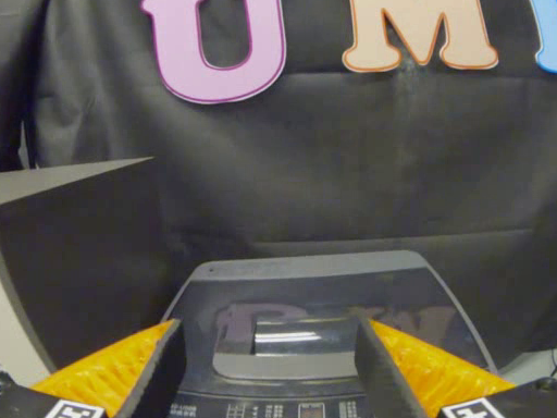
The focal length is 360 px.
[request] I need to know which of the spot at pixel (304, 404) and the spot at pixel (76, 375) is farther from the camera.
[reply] My answer is the spot at pixel (304, 404).
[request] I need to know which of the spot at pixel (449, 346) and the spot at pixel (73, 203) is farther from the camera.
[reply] My answer is the spot at pixel (449, 346).
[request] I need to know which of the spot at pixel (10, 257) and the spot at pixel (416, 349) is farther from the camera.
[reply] My answer is the spot at pixel (10, 257).
